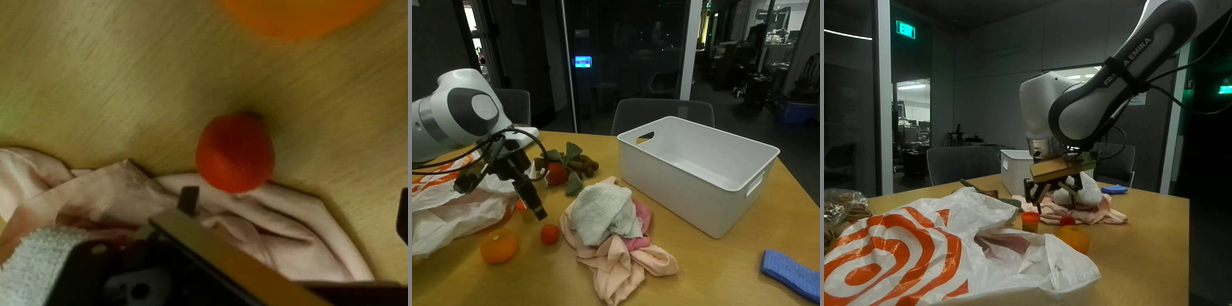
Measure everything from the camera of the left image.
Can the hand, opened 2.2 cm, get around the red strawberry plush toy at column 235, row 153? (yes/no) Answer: No
